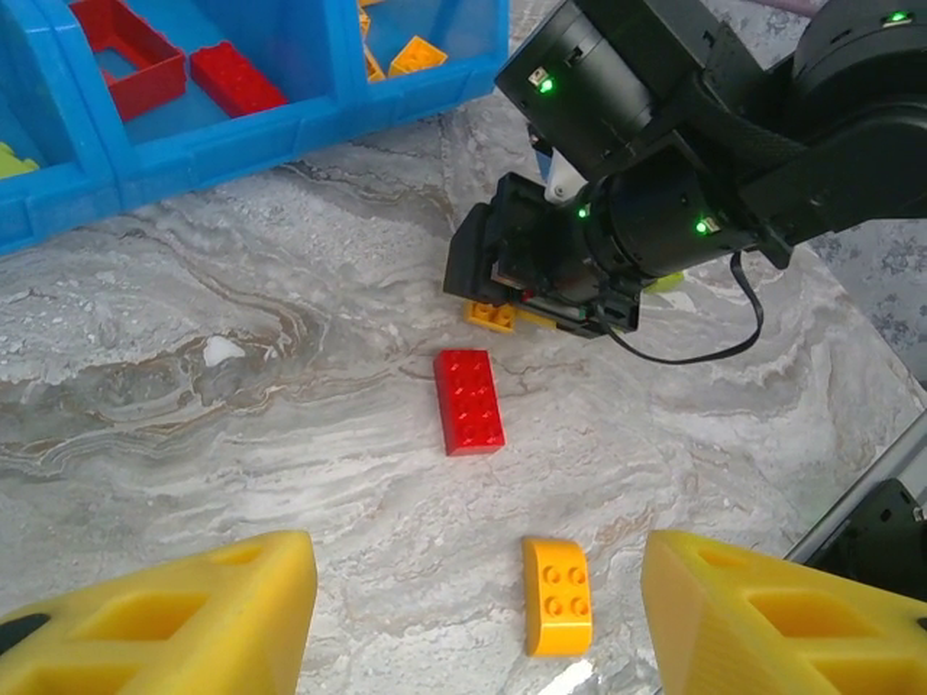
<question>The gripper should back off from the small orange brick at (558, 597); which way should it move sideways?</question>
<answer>left</answer>
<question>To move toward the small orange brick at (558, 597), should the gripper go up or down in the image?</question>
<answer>down</answer>
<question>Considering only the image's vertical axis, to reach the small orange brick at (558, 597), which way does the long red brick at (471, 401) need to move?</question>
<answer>down</answer>
